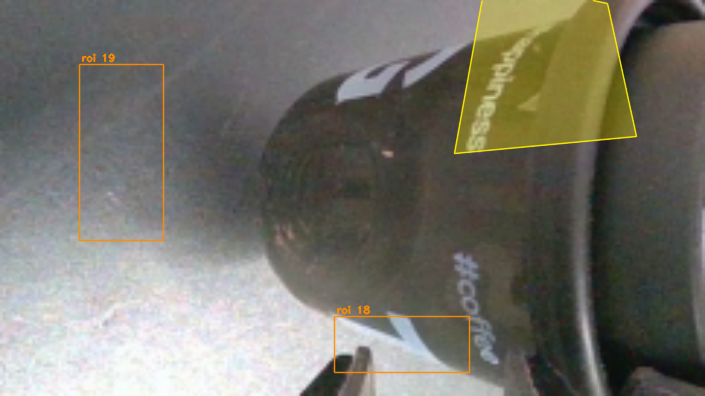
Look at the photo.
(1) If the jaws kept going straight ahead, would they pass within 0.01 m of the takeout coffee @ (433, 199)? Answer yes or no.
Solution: No.
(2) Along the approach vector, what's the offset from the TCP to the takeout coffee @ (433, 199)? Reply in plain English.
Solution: The takeout coffee @ (433, 199) is 0.023 m ahead.
